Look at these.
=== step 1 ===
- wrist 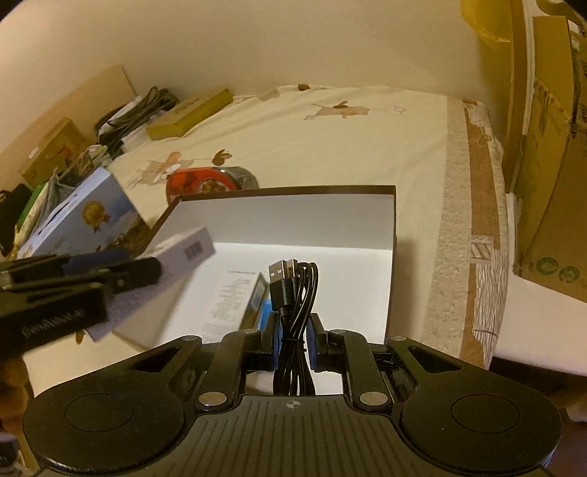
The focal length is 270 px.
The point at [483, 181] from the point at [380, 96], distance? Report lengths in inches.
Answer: About 20.2 inches apart.
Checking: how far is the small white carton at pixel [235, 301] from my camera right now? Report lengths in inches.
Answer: Looks like 13.9 inches.
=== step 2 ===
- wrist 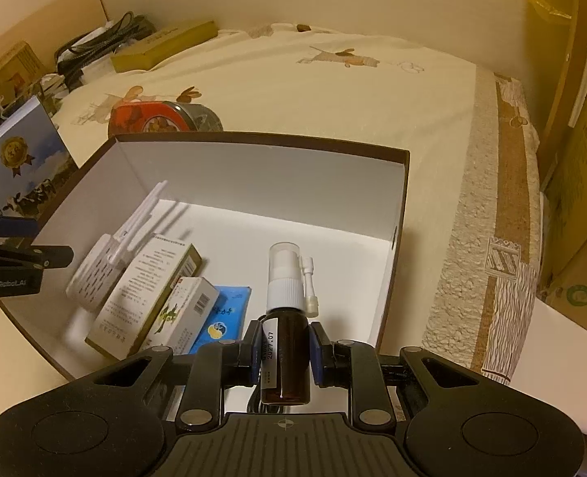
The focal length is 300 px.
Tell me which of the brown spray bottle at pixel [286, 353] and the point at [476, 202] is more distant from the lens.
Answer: The point at [476, 202] is more distant.
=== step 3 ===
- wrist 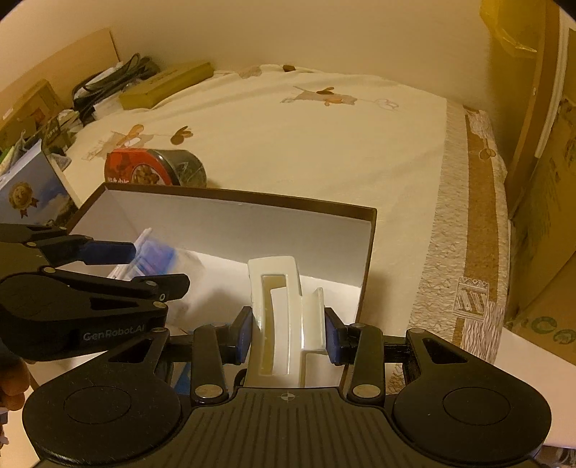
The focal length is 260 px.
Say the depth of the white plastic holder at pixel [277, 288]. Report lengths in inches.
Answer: About 5.7 inches from the camera.
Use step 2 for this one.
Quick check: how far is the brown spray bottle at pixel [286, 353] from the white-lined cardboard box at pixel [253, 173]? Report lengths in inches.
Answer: It comes to 8.6 inches.
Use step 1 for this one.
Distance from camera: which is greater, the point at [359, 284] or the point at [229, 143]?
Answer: The farther one is the point at [229, 143].
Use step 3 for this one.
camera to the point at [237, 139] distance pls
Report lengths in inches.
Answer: The depth is 21.4 inches.
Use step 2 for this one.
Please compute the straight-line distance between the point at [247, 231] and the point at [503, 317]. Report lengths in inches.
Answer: Around 11.5 inches, point to point.
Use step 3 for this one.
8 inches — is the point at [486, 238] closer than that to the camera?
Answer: nope
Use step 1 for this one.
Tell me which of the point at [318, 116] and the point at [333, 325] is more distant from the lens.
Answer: I'd go with the point at [318, 116].
